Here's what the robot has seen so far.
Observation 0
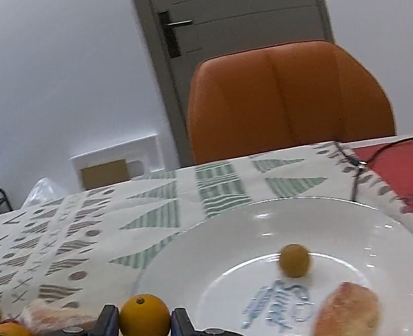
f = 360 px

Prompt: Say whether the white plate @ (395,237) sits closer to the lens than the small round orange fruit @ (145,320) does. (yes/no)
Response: no

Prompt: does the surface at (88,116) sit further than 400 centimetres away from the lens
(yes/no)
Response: no

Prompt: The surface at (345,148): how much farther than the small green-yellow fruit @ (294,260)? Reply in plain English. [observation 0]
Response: Approximately 23.5 centimetres.

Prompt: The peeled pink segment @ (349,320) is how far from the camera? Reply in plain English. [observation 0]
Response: Somewhere near 18.8 centimetres.

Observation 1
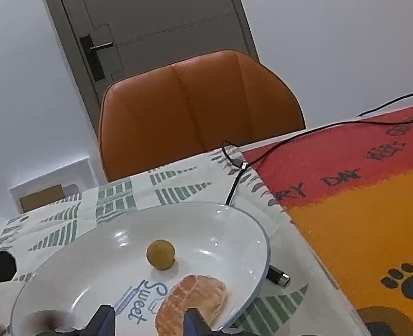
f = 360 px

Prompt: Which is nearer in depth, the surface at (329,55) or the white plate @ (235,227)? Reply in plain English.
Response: Should be the white plate @ (235,227).

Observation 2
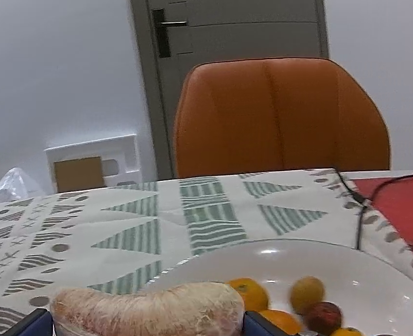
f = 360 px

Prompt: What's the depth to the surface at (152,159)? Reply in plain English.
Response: Somewhere near 170.4 centimetres.

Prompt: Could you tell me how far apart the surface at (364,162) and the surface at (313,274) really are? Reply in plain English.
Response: Close to 55.6 centimetres.

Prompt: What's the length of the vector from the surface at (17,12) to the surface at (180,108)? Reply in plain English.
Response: Just about 128.1 centimetres.

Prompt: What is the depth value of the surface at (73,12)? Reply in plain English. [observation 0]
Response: Roughly 153.8 centimetres.

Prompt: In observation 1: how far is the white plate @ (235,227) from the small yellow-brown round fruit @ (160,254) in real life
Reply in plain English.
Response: I get 6.6 centimetres.

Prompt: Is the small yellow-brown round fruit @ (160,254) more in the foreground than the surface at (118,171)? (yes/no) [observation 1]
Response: yes

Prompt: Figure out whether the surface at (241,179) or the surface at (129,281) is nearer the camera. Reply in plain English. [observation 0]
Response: The surface at (129,281), it seems.

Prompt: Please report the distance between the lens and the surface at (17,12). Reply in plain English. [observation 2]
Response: About 144.3 centimetres.

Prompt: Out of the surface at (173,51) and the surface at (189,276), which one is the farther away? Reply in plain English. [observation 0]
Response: The surface at (173,51), by depth.

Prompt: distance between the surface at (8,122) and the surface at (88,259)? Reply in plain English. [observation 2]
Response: Roughly 156.4 centimetres in a straight line.

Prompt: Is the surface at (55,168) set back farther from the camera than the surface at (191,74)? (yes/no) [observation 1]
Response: yes

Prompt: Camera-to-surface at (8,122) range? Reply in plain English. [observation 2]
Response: About 159.6 centimetres.

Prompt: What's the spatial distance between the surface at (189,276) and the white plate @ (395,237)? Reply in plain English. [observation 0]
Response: My estimate is 15.8 centimetres.

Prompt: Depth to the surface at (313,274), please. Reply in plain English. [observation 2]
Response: Roughly 24.6 centimetres from the viewpoint.

